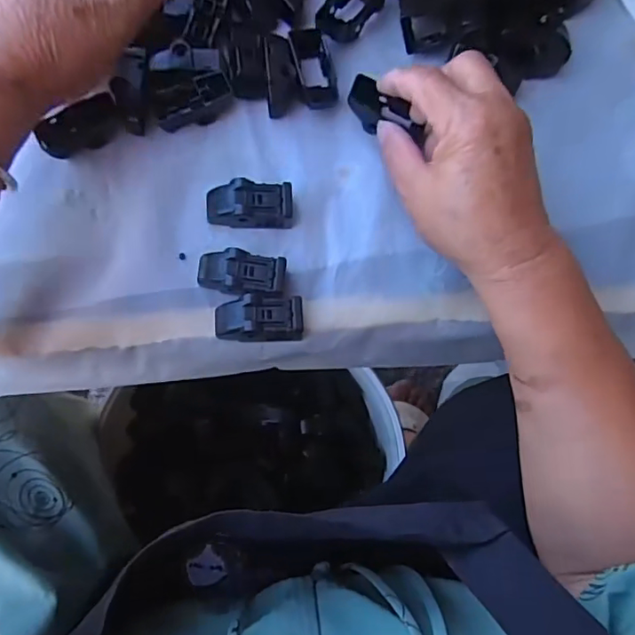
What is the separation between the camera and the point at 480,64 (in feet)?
1.01

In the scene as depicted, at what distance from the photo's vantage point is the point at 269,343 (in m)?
0.32

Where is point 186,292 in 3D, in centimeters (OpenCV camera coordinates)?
(-7.6, -1.3, 31.9)

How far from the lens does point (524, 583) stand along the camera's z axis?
192mm

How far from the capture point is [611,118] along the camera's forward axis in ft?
1.25

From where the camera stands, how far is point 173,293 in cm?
31.8

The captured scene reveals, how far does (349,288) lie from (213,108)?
0.431 feet

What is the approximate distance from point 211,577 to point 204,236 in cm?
19.6

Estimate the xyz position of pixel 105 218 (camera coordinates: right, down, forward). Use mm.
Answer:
(-122, -55, 326)

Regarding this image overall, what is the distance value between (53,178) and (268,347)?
0.512 feet

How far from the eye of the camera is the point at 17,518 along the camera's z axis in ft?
1.18

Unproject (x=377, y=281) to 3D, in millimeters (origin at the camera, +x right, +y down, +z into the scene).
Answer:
(37, -21, 331)

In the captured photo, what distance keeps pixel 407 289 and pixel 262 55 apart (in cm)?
16.4

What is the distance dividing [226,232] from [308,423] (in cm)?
26.1

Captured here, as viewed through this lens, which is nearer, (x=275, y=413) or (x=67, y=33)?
(x=67, y=33)

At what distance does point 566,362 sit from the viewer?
28.5 cm

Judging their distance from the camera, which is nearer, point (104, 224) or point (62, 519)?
point (104, 224)

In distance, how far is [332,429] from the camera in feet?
1.77

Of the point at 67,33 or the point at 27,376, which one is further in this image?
the point at 27,376

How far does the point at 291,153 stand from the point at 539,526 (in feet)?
0.90

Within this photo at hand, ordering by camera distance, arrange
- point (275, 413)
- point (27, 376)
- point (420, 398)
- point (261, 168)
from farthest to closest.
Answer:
point (420, 398)
point (275, 413)
point (261, 168)
point (27, 376)

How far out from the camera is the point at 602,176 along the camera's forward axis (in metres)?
0.37

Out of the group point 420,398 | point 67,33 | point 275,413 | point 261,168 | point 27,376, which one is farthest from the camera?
point 420,398
